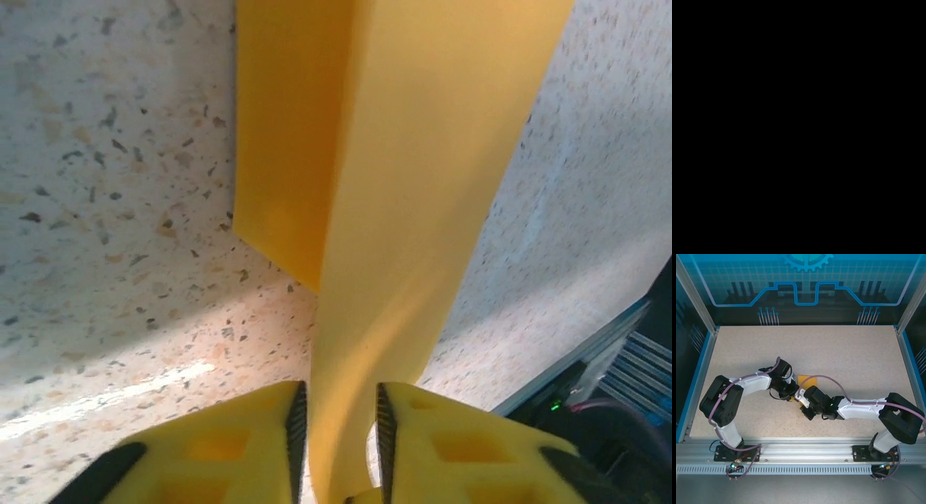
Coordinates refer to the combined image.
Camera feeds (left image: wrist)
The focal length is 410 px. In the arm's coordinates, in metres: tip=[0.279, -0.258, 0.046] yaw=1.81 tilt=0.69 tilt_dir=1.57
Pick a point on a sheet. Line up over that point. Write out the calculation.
Sheet: pixel (421, 157)
Where the gripper would land: (263, 314)
Gap right in the image ≈ 0.043 m
Gap up in the image ≈ 0.040 m
Image right, in the arm's axes = (cos(yaw), sin(yaw)) = (cos(1.81), sin(1.81)) = (-0.237, 0.972)
Image up, in the arm's axes = (-sin(yaw), cos(yaw)) = (-0.972, -0.237)
Move = gap right * image right + gap up * image up = 0.043 * (-0.237, 0.972) + 0.040 * (-0.972, -0.237) = (-0.049, 0.032) m
Goal = tip + move = (0.279, -0.258) + (-0.049, 0.032) = (0.230, -0.226) m
Distance to move = sqrt((-0.049)^2 + 0.032^2) = 0.059 m
Lined up already (within 0.02 m)? 0.059 >= 0.02, so no
